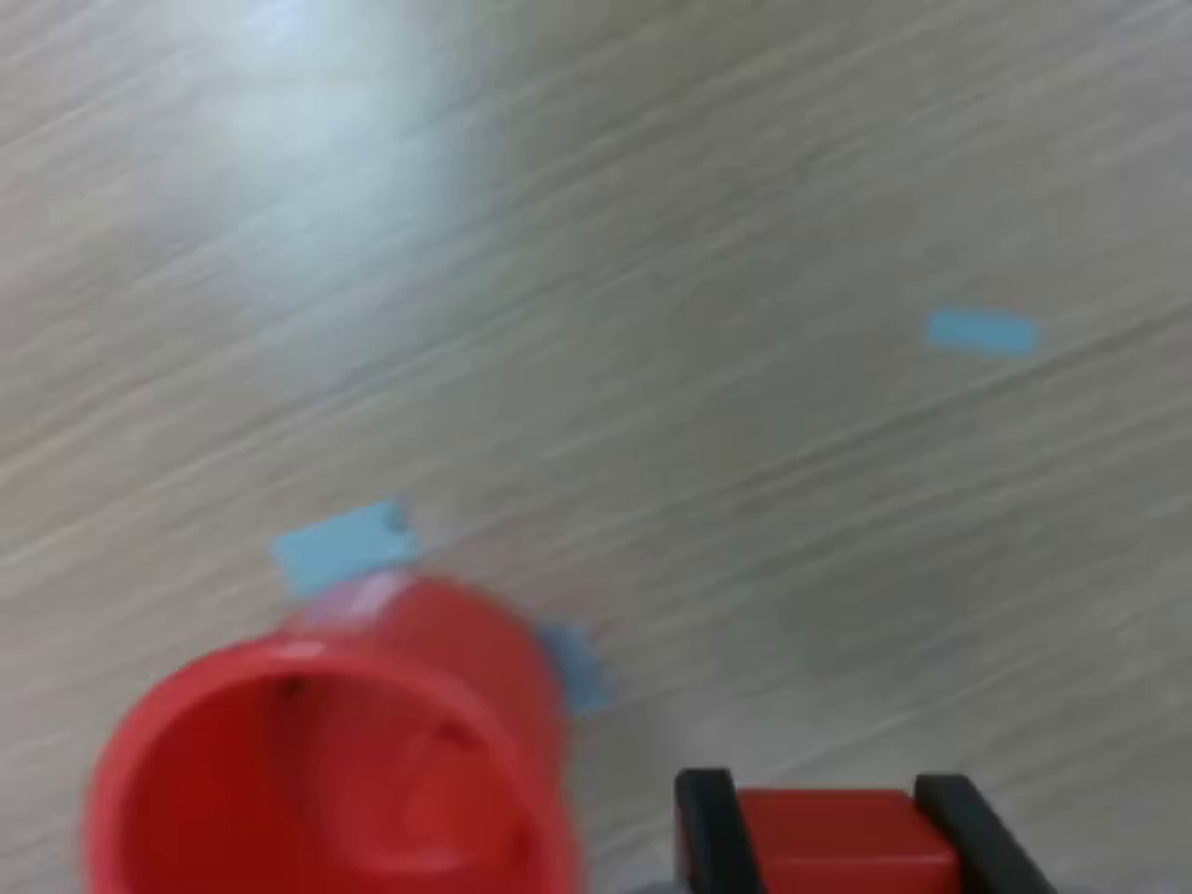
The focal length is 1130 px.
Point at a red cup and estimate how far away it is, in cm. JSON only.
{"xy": [365, 749], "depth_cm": 28.7}
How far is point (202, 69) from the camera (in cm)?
26.0
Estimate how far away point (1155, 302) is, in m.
0.26
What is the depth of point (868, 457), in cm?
26.8
